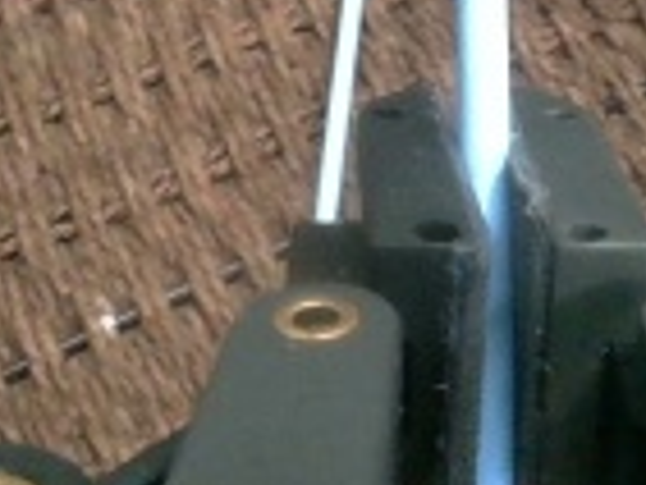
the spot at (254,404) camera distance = 7.1 centimetres.
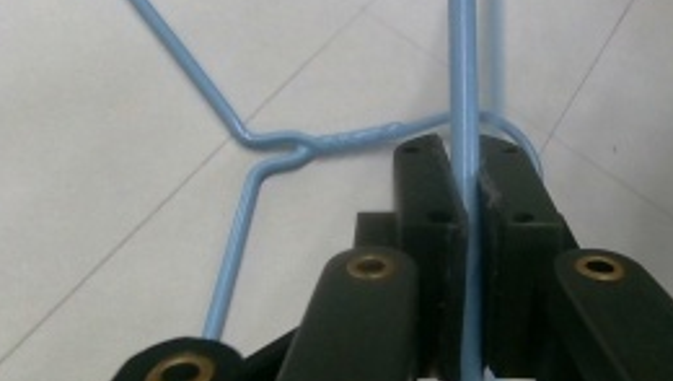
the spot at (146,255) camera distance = 17.1 centimetres.
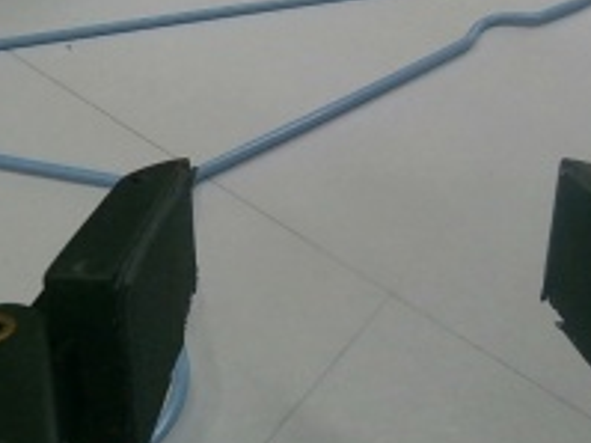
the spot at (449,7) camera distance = 27.8 centimetres.
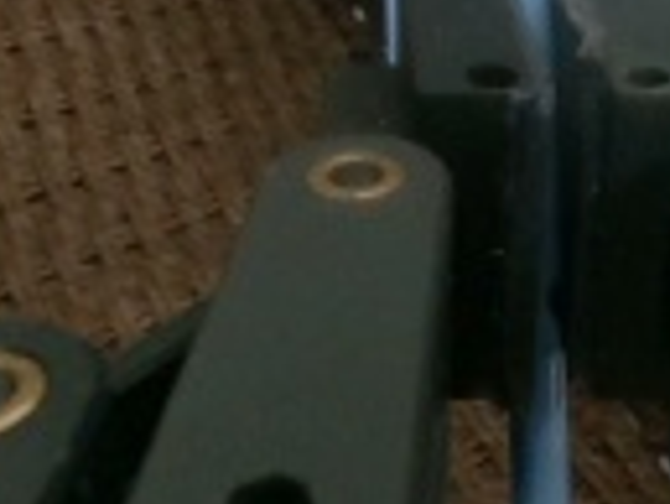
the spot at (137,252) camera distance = 31.4 centimetres.
